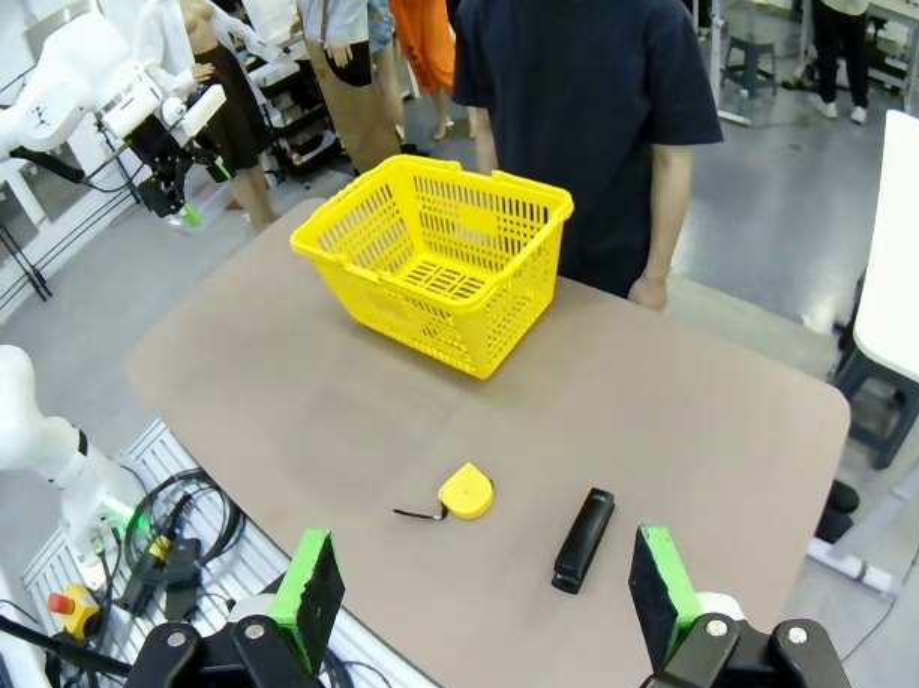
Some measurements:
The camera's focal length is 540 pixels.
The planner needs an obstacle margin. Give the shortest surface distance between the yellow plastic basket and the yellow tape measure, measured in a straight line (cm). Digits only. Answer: 12.1
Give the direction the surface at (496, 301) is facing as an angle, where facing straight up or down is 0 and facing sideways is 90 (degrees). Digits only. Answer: 75
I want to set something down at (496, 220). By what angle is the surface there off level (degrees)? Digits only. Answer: 82
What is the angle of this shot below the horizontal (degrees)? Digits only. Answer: 47
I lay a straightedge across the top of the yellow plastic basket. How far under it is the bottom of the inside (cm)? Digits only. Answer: 18.6
